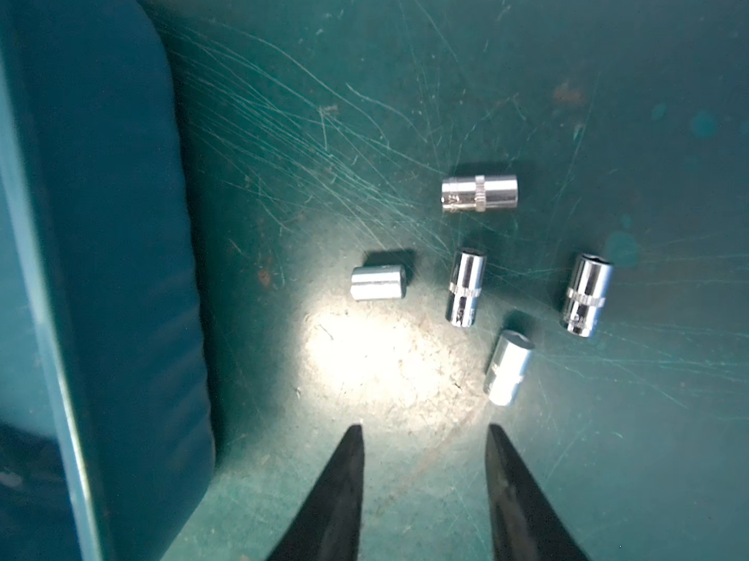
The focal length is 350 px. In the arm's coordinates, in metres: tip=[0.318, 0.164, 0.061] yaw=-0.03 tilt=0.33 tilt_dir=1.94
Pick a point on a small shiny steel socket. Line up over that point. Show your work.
Small shiny steel socket: pixel (592, 271)
Spot straight below the gripper: (433, 366)
Error right in the picture ≈ 0.055 m
Error up in the picture ≈ 0.042 m
Picture right, in the arm's axes = (cos(yaw), sin(yaw)) = (cos(-0.03), sin(-0.03)) = (1.000, -0.030)
Picture up, in the arm's axes = (-sin(yaw), cos(yaw)) = (0.030, 1.000)
Move = error right * picture right + error up * picture up = 0.055 * (1.000, -0.030) + 0.042 * (0.030, 1.000) = (0.056, 0.040) m
Goal = tip + move = (0.318, 0.164) + (0.056, 0.040) = (0.374, 0.204) m
Distance to move = sqrt(0.056^2 + 0.040^2) = 0.069 m
Lined up before the move (within 0.02 m)? 0.069 >= 0.02, so no
